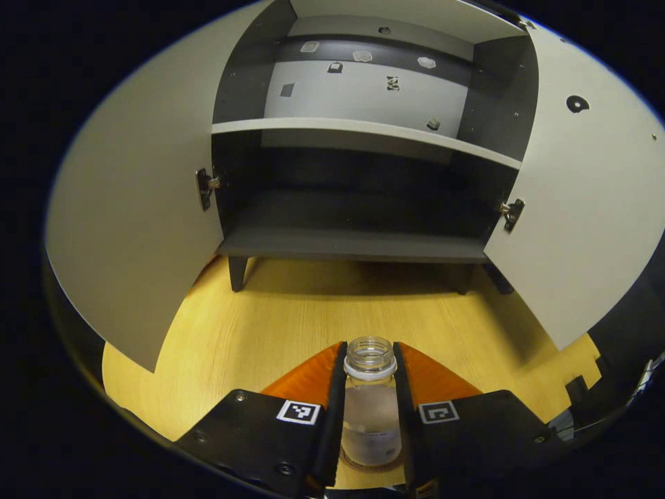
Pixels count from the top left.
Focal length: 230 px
Point to a wooden table, then give the depth in millimeters. It may not be in the frame, in which case answer 'N/A'. Answer: (274,326), 336 mm
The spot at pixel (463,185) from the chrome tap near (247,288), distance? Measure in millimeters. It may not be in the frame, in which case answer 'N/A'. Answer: N/A
Say the depth of the cabinet near (358,243). Measure in millimeters. It may not be in the frame, in which case answer 'N/A'. Answer: 328 mm.
